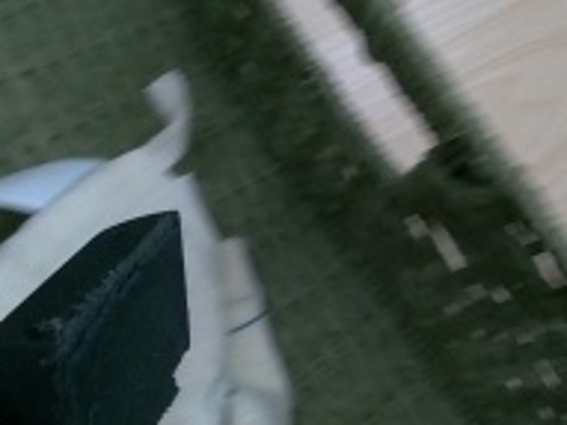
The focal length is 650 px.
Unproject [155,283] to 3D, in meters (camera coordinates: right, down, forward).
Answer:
(-0.017, 0.010, 0.090)

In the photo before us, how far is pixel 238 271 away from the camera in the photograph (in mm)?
237

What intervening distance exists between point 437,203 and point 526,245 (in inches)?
1.19

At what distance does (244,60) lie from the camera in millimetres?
245

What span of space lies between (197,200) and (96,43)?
0.076 meters

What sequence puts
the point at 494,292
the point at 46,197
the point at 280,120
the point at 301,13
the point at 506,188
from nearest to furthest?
the point at 506,188
the point at 494,292
the point at 46,197
the point at 280,120
the point at 301,13

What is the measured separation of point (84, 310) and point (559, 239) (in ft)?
0.352

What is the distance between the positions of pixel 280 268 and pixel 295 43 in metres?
0.084

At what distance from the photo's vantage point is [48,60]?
0.832 ft

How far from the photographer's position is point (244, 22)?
0.752 feet

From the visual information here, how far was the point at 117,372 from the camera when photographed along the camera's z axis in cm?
8.0

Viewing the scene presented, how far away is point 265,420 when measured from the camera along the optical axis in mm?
211

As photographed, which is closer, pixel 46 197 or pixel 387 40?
pixel 387 40

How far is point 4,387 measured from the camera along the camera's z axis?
68mm

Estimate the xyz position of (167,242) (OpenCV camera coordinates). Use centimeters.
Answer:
(-1.6, 0.4, 9.4)

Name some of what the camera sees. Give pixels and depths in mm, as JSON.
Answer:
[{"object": "cloth", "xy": [227, 411], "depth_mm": 207}, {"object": "basket wall", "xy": [440, 298], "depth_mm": 203}]

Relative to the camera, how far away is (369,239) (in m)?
0.226

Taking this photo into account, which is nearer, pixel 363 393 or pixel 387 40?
pixel 387 40
